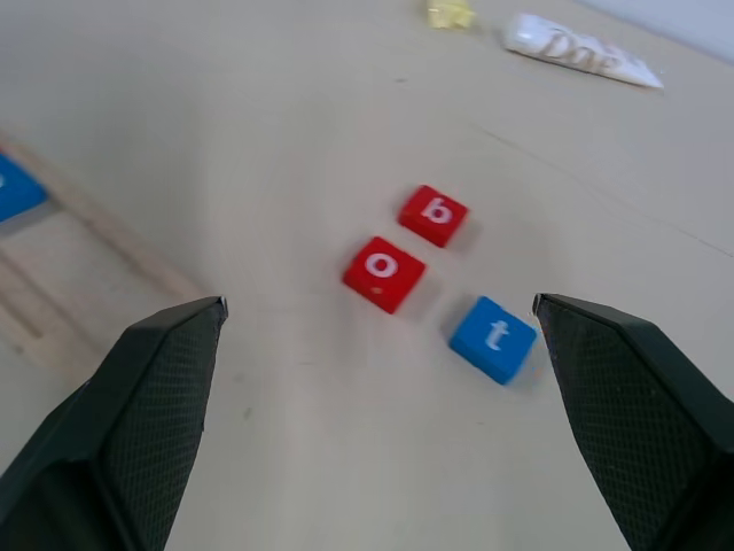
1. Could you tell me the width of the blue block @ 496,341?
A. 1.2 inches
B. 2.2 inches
A
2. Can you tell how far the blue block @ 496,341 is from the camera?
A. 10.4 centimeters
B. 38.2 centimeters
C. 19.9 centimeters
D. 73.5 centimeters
C
